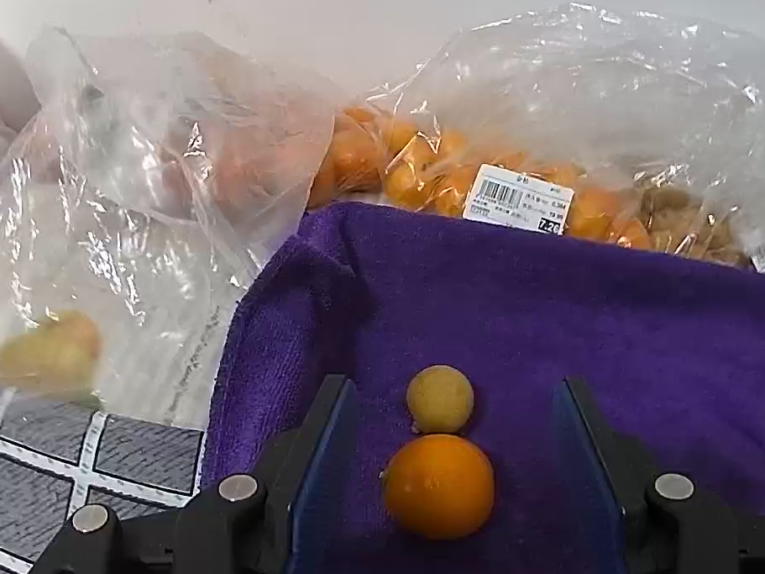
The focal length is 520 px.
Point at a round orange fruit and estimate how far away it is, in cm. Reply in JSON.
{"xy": [439, 485], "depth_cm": 13.8}
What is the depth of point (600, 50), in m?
0.293
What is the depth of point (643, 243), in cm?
30.6
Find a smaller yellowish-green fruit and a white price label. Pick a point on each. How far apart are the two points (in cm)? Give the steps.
Smaller yellowish-green fruit: at (439, 398), depth: about 17.4 cm
White price label: at (519, 201), depth: about 29.4 cm
Offset across the image: about 9.1 cm
Depth offset = 29.4 - 17.4 = 12.0 cm
Distance = sqrt(offset across the image^2 + depth offset^2) = sqrt(9.1^2 + 12.0^2) = 15.1 cm
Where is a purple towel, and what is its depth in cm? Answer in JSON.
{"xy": [632, 338], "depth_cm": 25.0}
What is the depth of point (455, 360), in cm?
21.5
